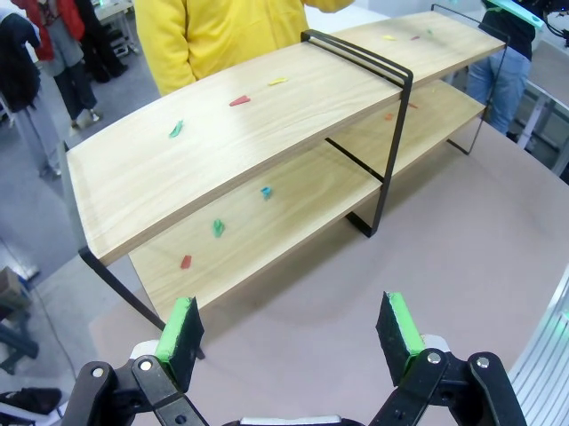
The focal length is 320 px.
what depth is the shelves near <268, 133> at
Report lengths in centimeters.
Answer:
32.7
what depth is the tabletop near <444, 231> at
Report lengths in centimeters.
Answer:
63.9
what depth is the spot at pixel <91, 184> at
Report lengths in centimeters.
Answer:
30.2
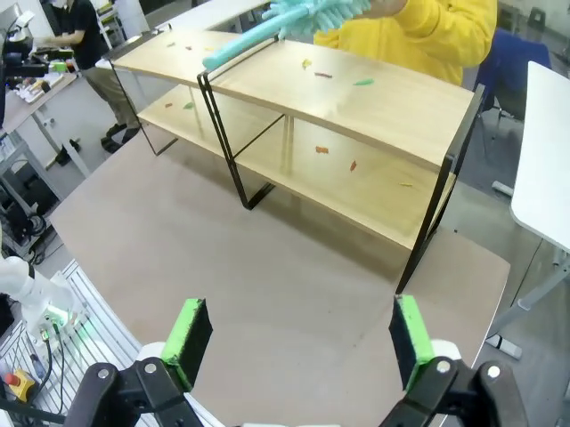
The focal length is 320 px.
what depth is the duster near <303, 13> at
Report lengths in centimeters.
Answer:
35.7
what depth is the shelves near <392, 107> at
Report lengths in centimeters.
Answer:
40.1
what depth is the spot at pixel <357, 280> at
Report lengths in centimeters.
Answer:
62.6
